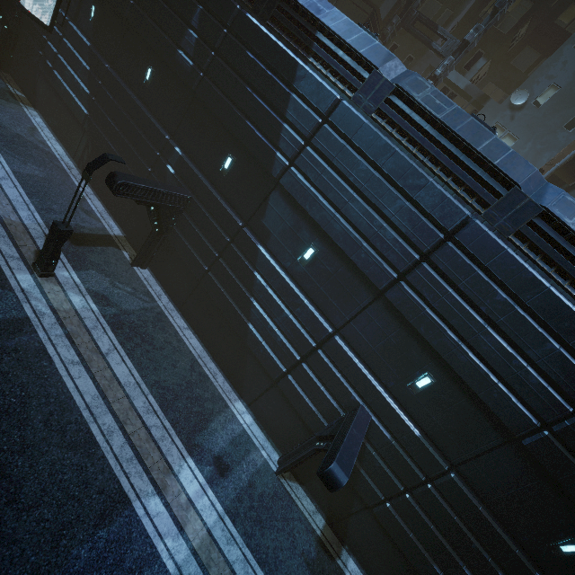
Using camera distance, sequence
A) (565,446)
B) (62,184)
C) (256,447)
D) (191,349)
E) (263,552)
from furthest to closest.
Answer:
(62,184), (191,349), (256,447), (263,552), (565,446)

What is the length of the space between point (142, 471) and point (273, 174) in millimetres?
11348

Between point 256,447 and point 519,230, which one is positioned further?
point 256,447

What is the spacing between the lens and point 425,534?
10344mm

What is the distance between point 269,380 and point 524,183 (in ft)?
38.0

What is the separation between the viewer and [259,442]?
12.7 meters

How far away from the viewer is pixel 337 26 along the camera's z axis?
34.3 feet

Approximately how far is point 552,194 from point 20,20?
97.2ft

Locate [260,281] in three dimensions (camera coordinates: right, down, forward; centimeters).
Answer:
(-117, -25, 1231)

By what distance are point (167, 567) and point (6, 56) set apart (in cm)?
2942

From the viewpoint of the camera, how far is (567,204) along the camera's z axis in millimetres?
8359

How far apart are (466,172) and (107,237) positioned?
16.3 metres

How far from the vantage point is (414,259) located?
9531mm

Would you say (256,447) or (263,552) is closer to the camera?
(263,552)

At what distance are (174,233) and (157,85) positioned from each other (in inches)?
282

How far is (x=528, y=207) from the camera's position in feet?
27.6

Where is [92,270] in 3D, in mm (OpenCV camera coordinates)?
(-8832, -755, 13055)

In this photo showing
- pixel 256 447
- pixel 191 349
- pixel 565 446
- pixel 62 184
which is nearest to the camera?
pixel 565 446

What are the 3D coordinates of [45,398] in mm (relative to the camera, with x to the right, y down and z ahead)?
(-7336, 3362, 8711)

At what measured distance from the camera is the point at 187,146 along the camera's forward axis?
1356cm

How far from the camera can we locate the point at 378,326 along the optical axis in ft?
34.4

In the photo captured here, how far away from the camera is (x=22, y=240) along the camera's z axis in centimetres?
1173

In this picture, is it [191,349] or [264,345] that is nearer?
[264,345]
